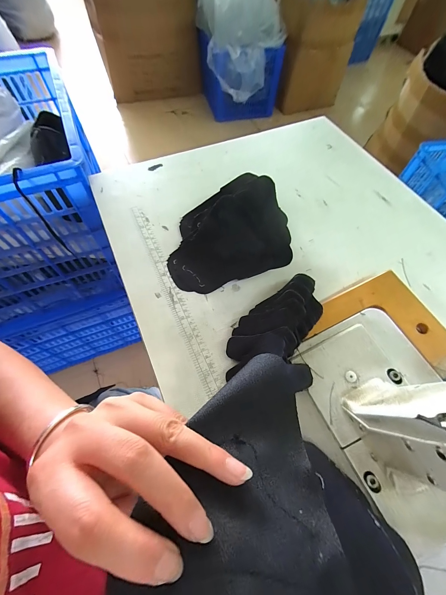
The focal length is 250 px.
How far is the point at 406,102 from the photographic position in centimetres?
111.0

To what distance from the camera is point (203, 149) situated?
51.3 centimetres

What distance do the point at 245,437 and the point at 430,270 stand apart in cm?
40.1

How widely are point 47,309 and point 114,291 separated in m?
0.191

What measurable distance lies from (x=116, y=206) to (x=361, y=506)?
0.510 meters

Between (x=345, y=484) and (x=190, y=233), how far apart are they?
35.7cm

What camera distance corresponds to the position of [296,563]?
0.124 m

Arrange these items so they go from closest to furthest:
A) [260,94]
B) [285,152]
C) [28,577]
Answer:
[28,577] < [285,152] < [260,94]

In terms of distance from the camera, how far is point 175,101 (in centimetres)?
175.1

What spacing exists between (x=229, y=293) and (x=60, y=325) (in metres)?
0.696

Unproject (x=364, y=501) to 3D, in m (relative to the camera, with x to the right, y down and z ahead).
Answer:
(0.124, 0.178, 0.223)

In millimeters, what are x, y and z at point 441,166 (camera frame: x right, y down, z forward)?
(716, -428, 832)

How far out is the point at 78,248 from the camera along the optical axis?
0.586 meters

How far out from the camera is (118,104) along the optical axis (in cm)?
190.0

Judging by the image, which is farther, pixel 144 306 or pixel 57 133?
pixel 57 133

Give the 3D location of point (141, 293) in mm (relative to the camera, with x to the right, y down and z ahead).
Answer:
(-118, -6, 366)

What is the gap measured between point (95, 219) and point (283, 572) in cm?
58.3

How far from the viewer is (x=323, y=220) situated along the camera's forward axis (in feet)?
1.439

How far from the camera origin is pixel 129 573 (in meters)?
0.103

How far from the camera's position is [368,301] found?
333 mm

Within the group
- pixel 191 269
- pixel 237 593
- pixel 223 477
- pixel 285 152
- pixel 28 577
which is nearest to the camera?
pixel 237 593

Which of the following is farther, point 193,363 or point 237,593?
point 193,363

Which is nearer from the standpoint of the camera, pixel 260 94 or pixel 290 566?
pixel 290 566
